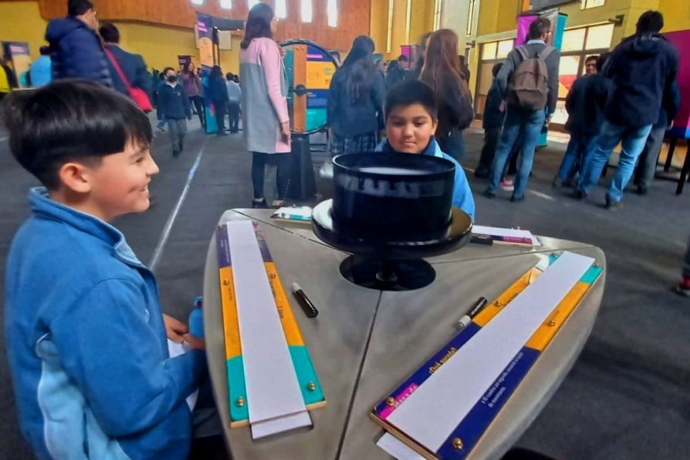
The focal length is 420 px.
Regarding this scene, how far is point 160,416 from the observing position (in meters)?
0.69

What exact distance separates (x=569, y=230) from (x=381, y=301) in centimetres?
273

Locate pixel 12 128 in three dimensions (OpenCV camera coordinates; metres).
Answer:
(-0.57, -0.17, 0.72)

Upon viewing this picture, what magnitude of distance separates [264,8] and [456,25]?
10041mm

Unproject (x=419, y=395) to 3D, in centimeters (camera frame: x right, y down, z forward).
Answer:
(10, 23, 59)

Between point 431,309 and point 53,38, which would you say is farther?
point 53,38

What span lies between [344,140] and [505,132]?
135cm

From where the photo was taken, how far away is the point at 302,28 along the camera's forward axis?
52.4 ft

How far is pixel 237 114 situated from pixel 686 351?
866 centimetres

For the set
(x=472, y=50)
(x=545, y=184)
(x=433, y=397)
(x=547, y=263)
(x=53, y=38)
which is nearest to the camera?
(x=433, y=397)

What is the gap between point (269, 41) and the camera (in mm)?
2785

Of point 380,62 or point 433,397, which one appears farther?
point 380,62

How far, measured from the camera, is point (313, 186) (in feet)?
12.0

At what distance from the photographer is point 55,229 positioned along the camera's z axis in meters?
0.68

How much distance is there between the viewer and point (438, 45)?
2.91m

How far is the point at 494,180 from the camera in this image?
12.6ft

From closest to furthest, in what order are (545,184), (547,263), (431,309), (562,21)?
(431,309), (547,263), (545,184), (562,21)

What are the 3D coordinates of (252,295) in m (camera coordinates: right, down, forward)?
(-0.18, 0.13, 0.84)

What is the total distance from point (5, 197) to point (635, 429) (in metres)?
4.74

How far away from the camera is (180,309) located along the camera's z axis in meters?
2.01

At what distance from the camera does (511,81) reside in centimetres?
329

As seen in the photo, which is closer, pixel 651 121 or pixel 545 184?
pixel 651 121

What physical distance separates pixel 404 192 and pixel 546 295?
1.29 feet
